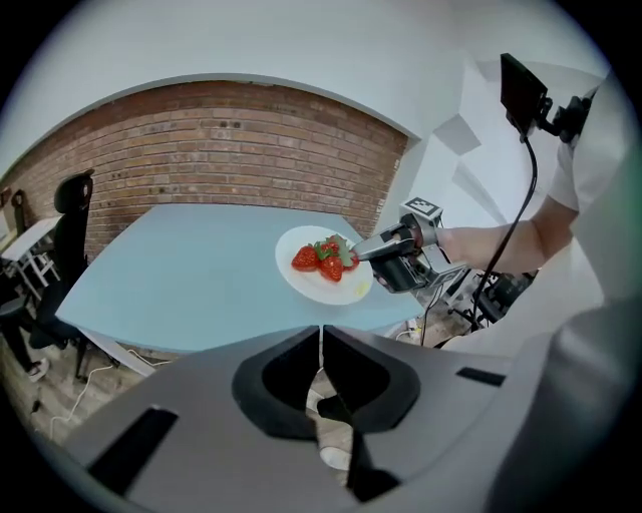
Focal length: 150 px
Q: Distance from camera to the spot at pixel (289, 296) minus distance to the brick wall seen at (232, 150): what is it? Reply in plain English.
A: Estimated -24.3 cm.
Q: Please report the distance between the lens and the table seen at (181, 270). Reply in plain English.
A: It's roughly 34.9 cm from the lens.
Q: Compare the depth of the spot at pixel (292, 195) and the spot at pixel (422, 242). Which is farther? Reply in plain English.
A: That's the spot at pixel (292, 195).
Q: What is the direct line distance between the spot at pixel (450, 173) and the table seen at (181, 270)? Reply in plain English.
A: Close to 161.7 cm.
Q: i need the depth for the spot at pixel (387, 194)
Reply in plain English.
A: It's 106.4 cm away.
